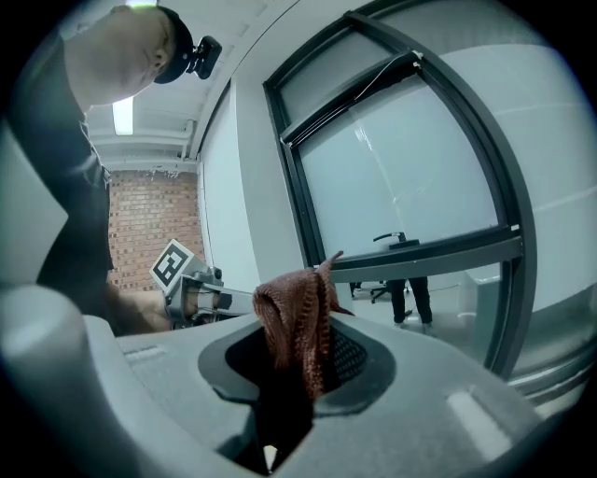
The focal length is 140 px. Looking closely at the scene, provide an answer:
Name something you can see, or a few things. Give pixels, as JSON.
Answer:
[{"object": "glass", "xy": [410, 158]}]

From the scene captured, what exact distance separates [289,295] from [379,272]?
1.842 feet

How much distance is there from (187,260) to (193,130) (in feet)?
7.172

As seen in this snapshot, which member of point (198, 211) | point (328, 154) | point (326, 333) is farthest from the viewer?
point (198, 211)

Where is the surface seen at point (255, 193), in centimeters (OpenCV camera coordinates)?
(-21.6, -21.5, 65.2)

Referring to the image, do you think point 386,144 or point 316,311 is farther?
point 386,144

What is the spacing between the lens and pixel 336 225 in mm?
716

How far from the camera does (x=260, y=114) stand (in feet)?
2.632

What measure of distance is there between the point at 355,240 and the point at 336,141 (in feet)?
1.761

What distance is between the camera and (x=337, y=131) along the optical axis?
64.9 cm

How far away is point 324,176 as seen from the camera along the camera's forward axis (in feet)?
2.418

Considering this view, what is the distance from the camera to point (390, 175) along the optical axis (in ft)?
1.693

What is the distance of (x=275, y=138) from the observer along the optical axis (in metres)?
0.836

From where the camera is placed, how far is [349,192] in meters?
0.652

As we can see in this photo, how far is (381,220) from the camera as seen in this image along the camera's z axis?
566 mm

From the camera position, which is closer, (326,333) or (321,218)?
(326,333)

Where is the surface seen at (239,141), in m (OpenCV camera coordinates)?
(-0.325, -0.520, 0.640)

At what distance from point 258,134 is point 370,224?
833 mm
